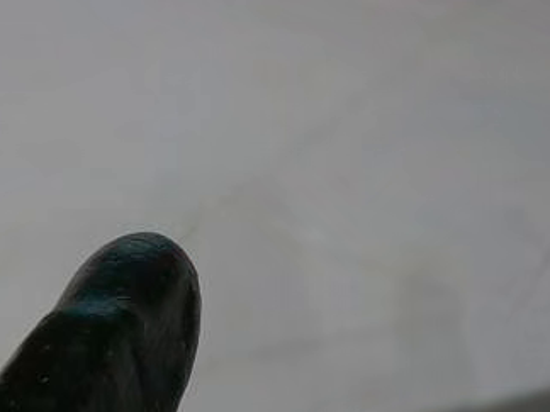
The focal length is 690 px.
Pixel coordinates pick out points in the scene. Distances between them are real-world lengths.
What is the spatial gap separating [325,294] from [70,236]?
3.41 inches

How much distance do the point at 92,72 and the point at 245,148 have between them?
0.091m

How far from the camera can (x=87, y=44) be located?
35.0 cm

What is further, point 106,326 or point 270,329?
point 270,329

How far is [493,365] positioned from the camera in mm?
198

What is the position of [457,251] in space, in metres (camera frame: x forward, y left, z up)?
(0.237, -0.065, -0.017)

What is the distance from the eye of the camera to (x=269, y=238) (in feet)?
0.787

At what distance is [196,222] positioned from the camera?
0.245 metres

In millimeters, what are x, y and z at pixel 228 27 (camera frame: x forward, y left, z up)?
(375, 23, 93)

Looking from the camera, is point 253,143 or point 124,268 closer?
point 124,268

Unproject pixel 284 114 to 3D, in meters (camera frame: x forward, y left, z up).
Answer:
(0.307, -0.005, 0.039)

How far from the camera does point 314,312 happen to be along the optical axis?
21.3 centimetres

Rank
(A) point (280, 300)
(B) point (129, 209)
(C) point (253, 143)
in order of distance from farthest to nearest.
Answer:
(C) point (253, 143) → (B) point (129, 209) → (A) point (280, 300)

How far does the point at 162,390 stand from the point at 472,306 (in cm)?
14.9

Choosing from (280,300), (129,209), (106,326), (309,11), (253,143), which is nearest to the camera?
(106,326)

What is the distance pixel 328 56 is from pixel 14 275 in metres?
0.196

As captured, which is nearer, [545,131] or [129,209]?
[129,209]

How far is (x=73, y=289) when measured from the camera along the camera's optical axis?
0.090 meters

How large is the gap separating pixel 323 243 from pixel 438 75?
14.9 cm

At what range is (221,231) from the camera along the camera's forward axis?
0.241 metres

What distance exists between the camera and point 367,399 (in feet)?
0.617

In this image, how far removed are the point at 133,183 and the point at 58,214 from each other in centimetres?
2.9

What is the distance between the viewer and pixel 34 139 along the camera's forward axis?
28.1 centimetres
